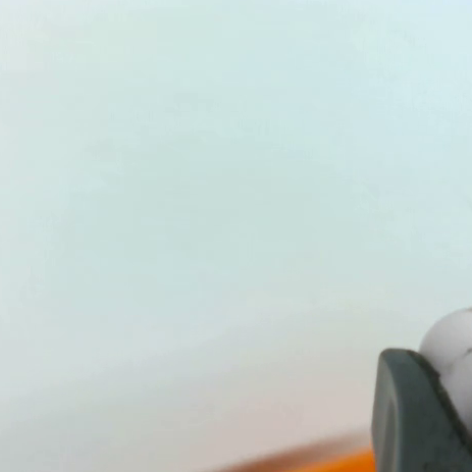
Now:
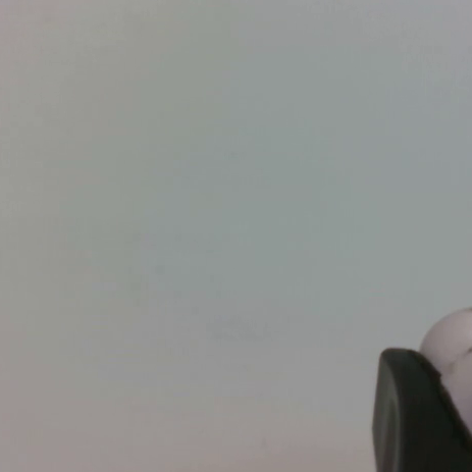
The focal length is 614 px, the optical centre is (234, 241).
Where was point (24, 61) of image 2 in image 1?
out of view
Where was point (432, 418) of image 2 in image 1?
on the gripper
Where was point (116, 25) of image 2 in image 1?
out of view
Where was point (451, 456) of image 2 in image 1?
on the gripper
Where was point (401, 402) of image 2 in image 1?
on the gripper
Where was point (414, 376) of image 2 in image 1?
on the gripper
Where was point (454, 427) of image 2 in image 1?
on the gripper
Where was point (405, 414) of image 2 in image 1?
on the gripper
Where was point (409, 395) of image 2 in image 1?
on the gripper
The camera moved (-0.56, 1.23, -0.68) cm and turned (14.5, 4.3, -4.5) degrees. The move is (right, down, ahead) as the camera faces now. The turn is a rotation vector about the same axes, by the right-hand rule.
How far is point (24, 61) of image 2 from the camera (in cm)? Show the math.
Match in image 1: out of view, so can't triangulate
Depth ≈ 34.6 cm
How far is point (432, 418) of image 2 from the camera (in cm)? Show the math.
Match in image 1: it moves with the camera, so can't triangulate
Depth ≈ 8.5 cm
